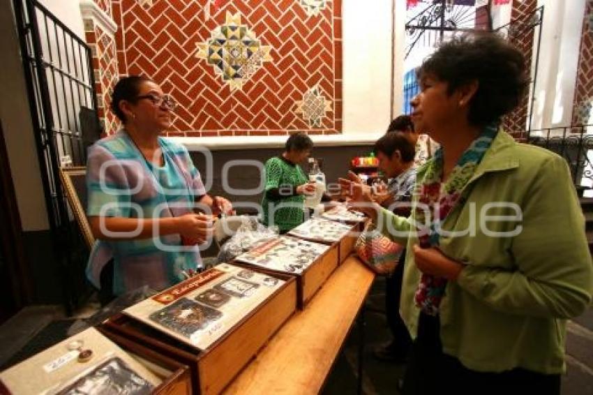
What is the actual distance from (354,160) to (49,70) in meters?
3.66

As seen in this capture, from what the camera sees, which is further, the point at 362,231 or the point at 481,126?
the point at 362,231

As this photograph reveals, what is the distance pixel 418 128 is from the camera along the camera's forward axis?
120 centimetres

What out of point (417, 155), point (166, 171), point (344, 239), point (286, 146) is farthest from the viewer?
point (417, 155)

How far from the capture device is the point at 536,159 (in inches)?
33.4

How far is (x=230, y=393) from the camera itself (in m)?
0.92

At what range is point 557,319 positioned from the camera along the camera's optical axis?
0.98 meters

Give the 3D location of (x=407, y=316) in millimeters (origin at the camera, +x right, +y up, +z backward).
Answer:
(426, -456, -1219)

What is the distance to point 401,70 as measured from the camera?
4910mm

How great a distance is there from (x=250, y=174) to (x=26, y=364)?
395cm

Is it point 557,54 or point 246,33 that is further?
point 557,54

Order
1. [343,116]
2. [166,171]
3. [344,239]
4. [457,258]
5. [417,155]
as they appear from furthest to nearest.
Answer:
[343,116] → [417,155] → [344,239] → [166,171] → [457,258]

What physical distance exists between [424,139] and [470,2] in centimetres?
572

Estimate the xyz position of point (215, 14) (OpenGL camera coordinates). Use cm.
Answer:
(-108, 245, -425)

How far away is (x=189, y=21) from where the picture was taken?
420cm

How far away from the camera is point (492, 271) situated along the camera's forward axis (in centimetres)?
89

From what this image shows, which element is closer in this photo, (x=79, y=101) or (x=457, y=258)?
(x=457, y=258)

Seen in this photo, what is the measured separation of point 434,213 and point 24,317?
353cm

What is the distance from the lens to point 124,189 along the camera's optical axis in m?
1.34

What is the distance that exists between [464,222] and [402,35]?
4.71 meters

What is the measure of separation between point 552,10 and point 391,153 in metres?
6.45

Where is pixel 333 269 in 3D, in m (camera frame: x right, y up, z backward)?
(0.21, -0.42, -1.84)

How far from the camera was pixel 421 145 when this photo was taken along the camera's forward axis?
3904 millimetres
